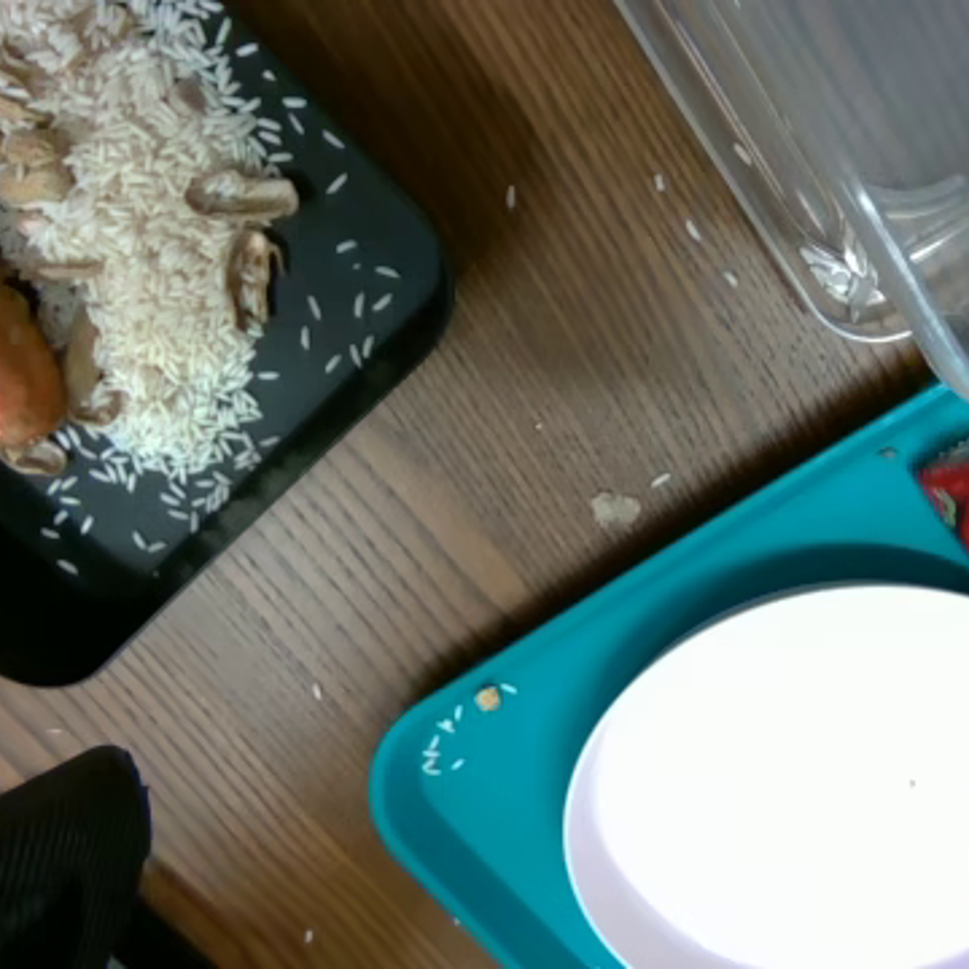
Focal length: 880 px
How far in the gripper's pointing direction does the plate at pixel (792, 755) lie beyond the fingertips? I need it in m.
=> 0.154 m
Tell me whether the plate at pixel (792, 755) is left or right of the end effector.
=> right
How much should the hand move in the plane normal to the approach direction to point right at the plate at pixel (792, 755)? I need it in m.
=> right 0.077 m; down 0.139 m
